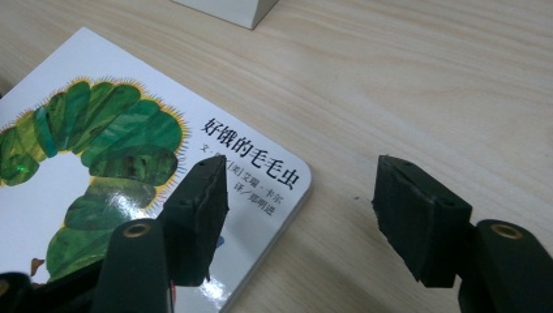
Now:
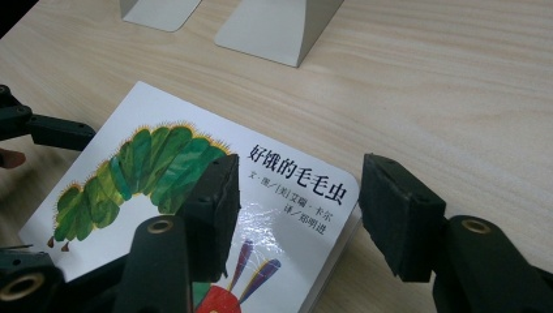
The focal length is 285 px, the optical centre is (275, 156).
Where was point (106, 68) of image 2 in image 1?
[40, 13]
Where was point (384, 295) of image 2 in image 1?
[313, 265]
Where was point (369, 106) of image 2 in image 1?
[321, 74]
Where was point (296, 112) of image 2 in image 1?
[246, 75]
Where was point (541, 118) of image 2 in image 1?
[483, 96]
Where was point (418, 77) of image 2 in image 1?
[372, 49]
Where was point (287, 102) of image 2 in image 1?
[237, 64]
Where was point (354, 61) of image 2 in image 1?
[311, 28]
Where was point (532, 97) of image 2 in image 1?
[477, 76]
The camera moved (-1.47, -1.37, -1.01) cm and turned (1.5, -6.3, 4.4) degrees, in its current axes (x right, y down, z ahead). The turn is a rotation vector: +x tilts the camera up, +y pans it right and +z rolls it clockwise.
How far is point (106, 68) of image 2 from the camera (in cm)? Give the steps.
Same point in image 1: (40, 13)
Lens distortion: small
With the camera's turn undone = (40, 13) rotated by (-1.5, 6.3, -4.4) degrees = (82, 49)
Disparity in x = 82 - 106 = -24 px
Pixels from centre = 82 - 275 = -193 px
Depth = (focal length * move right - pixels from centre * move ahead) / disparity = (285 * (-1.47) - (-193) * (-1.01)) / (-24) = (-418.95 - 194.93) / (-24) = -613.88 / (-24) = 25.6 cm
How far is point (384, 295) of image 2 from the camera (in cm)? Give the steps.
Same point in image 1: (313, 265)
Lens distortion: small
With the camera's turn undone = (313, 265) rotated by (-1.5, 6.3, -4.4) degrees = (355, 272)
Disparity in x = 355 - 384 = -29 px
Pixels from centre = 355 - 275 = 80 px
Depth = (focal length * move right - pixels from centre * move ahead) / disparity = (285 * (-1.47) - 80 * (-1.01)) / (-29) = (-418.95 - (-80.8)) / (-29) = -338.15 / (-29) = 11.7 cm
